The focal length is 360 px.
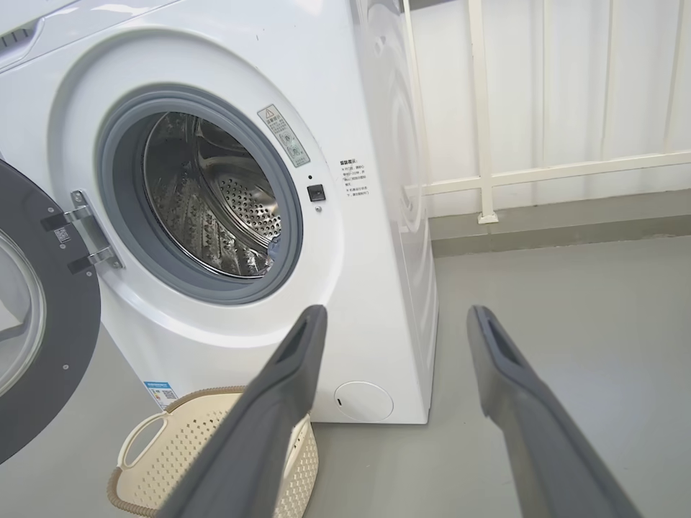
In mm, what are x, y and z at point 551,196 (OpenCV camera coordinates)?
(744, -227, 1215)

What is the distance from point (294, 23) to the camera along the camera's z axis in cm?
36.6

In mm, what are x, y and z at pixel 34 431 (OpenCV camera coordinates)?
(-423, 235, 510)

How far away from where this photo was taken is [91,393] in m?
0.953

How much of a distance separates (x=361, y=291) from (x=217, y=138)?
499 mm

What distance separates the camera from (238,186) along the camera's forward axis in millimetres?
820

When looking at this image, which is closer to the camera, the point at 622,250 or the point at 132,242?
the point at 132,242

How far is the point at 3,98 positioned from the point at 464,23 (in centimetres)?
106.0

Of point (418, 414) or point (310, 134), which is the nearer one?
point (310, 134)

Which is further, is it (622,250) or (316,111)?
(622,250)

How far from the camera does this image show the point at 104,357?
1089 millimetres

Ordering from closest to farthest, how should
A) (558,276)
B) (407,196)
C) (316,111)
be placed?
(316,111) → (407,196) → (558,276)

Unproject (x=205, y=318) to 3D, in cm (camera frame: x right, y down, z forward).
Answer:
(-23.4, 10.0, 62.6)

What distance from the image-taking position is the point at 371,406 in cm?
60.3

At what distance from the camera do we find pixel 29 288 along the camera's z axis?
0.507 meters

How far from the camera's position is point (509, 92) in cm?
105.8

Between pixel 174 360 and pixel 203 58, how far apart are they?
508 mm

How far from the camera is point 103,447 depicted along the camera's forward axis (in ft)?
2.563

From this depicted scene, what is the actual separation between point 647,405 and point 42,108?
0.999m

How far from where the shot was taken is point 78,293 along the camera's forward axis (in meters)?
0.563

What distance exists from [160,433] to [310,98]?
57.7cm

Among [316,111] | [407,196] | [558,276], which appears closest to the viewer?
[316,111]

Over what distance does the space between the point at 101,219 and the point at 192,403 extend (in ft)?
1.120
